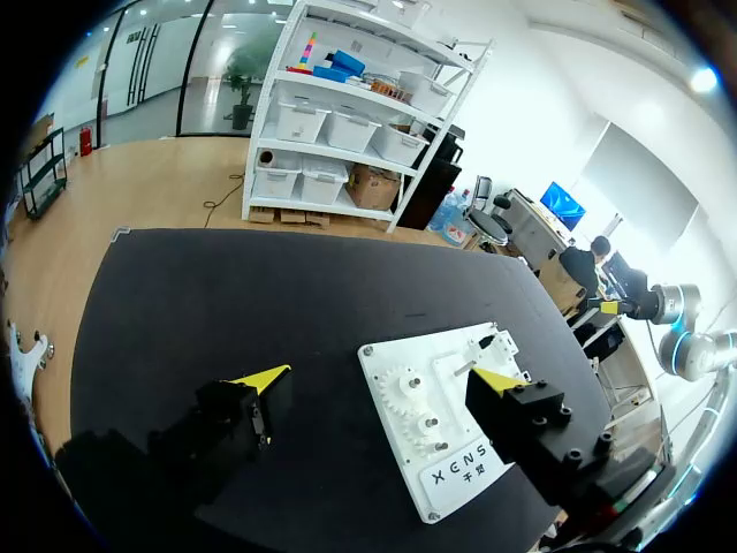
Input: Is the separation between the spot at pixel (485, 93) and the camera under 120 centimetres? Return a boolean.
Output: False
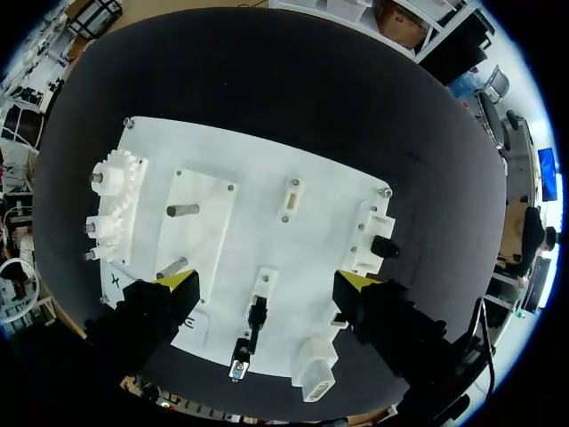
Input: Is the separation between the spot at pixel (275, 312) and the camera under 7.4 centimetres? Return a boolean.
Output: False
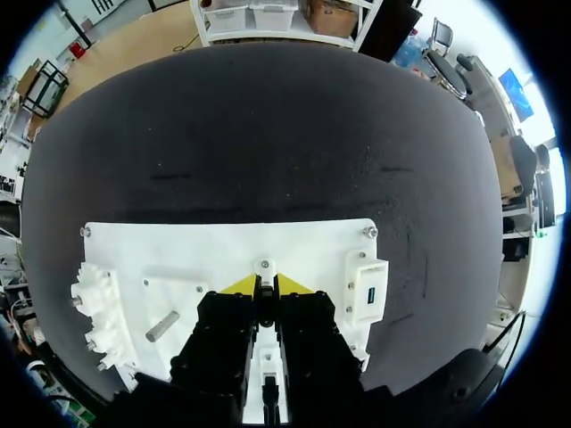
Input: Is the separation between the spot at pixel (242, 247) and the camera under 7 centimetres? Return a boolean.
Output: False
